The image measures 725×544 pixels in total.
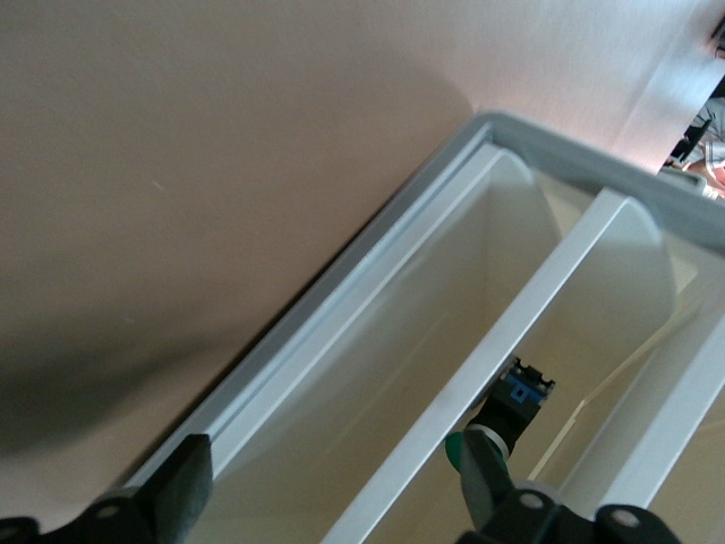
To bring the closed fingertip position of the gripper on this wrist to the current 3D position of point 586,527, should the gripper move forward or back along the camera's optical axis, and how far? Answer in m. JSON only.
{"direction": "back", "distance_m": 0.062}

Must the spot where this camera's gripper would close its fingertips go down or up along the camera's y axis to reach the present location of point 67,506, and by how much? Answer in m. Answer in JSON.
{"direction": "down", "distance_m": 0.029}

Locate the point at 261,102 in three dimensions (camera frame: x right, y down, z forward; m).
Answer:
(-0.032, -0.053, 0.133)

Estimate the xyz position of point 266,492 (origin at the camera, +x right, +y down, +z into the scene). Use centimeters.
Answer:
(-5.2, 11.3, 22.9)

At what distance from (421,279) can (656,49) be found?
414 millimetres

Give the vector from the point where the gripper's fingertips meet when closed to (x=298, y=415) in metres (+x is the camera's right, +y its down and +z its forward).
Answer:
(-0.022, 0.004, 0.045)

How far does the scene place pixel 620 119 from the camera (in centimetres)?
50.4

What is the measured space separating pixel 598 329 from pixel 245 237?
24.9 centimetres

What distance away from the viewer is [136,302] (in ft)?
0.464

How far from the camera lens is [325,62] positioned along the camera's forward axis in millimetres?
143

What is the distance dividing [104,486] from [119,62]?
0.169 metres

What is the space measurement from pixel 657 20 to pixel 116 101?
0.475 m

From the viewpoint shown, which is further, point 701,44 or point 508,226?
point 701,44

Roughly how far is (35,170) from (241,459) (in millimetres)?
140

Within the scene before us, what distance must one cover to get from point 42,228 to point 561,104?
0.340 meters

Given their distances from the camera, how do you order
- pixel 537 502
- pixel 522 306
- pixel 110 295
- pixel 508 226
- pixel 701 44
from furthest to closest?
pixel 701 44, pixel 508 226, pixel 522 306, pixel 110 295, pixel 537 502

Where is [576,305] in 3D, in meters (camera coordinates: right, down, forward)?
(0.139, 0.019, 0.288)

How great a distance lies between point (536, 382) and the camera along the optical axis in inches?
12.72

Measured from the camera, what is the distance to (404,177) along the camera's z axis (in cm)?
22.1

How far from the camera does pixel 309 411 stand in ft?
0.712

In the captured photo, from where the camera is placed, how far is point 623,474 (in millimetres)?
163

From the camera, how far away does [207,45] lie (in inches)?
4.40

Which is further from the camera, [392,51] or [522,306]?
[522,306]

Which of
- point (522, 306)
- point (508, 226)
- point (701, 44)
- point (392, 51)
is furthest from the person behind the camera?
point (701, 44)

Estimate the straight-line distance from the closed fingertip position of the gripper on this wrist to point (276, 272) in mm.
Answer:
74

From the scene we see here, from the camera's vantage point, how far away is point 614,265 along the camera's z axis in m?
0.245

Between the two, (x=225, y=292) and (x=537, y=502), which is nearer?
(x=537, y=502)
